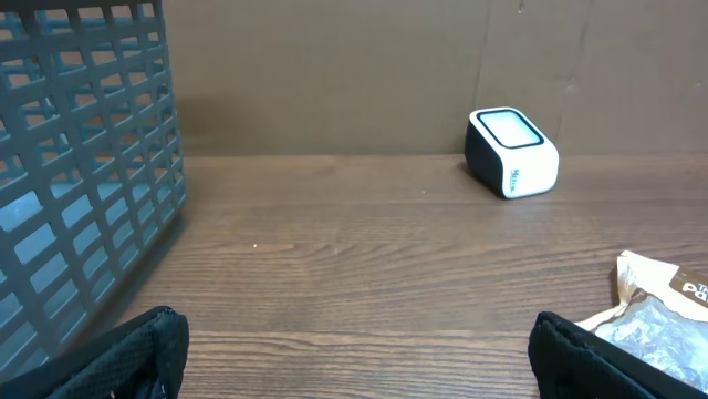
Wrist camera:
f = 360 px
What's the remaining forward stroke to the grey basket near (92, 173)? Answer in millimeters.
170 mm.
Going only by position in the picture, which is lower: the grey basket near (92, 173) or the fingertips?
The fingertips are lower in the picture.
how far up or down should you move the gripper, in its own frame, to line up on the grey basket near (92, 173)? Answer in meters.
Move the gripper 0.024 m down.
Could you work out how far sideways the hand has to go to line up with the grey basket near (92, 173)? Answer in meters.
Just about 0.190 m to the left.
